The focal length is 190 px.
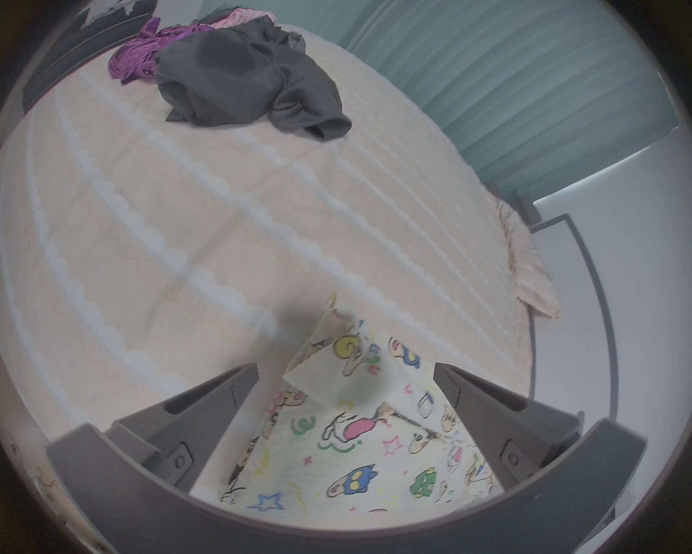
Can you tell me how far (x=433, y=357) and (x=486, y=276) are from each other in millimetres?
356

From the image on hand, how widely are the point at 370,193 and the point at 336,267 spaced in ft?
0.45

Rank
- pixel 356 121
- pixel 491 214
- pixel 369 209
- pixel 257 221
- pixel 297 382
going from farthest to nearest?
pixel 491 214 → pixel 356 121 → pixel 369 209 → pixel 257 221 → pixel 297 382

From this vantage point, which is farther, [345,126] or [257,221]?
[345,126]

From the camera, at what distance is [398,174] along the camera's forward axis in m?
0.32

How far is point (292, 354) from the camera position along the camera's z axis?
5.59 inches

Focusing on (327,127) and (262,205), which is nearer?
(262,205)

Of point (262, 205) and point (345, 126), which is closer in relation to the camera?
point (262, 205)

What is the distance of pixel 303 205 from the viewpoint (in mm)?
188

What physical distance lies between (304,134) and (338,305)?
0.771ft

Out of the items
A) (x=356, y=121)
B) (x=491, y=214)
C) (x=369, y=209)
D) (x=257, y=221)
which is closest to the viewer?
(x=257, y=221)

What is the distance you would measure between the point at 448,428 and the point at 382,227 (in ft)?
0.99

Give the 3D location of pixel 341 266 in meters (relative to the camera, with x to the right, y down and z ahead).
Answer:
(-0.004, -0.010, 0.189)

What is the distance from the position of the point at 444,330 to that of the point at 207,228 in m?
0.32

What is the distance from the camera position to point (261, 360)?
12.9cm

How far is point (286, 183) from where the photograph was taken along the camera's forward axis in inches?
7.22

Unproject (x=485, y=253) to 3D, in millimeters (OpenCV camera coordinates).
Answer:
(426, -72, 484)

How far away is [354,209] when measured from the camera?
226mm

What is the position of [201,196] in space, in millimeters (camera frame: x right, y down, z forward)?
(-129, -73, 134)

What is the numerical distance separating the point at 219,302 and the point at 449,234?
1.346 ft

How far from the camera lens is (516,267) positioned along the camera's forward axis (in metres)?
0.64

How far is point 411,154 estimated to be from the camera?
0.39 m

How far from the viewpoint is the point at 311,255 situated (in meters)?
0.18
